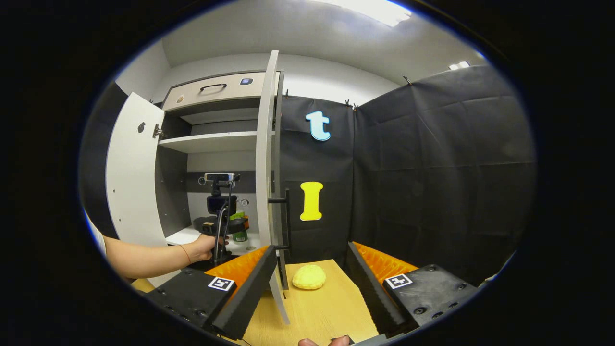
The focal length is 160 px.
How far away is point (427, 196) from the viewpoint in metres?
0.630

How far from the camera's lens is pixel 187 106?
0.400 meters

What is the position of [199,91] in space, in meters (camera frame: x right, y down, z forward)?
(-0.428, -0.382, 0.401)

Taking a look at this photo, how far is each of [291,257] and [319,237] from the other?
284 millimetres

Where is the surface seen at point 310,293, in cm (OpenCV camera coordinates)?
(0.9, 63.0, 53.0)

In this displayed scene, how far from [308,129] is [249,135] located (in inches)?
28.42

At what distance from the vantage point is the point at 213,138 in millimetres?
441

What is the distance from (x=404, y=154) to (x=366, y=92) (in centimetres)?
135.6

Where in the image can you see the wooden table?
[326, 312]

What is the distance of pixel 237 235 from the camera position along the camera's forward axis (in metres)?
0.504

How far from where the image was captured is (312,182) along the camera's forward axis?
1094mm

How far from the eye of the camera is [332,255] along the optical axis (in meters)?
1.105

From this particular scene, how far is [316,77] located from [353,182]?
4.310 ft

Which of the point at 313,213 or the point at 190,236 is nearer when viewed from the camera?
the point at 190,236

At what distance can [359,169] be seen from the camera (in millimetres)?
1134

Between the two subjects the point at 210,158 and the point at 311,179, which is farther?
the point at 311,179

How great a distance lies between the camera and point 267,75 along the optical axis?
21.1cm

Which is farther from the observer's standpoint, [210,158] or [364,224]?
[364,224]
